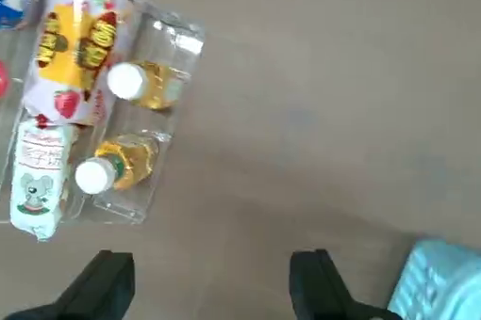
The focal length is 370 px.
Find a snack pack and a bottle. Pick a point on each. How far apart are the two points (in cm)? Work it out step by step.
Snack pack: pixel (91, 21), depth ≈ 39.6 cm
Bottle: pixel (123, 163), depth ≈ 45.8 cm
Difference across the image ≈ 16.0 cm
Depth difference = 45.8 - 39.6 = 6.2 cm
Total distance = sqrt(difference across the image^2 + depth difference^2) = sqrt(16.0^2 + 6.2^2) = 17.2 cm
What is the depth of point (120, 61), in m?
0.47
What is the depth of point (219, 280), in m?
0.59
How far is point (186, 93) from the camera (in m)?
0.56
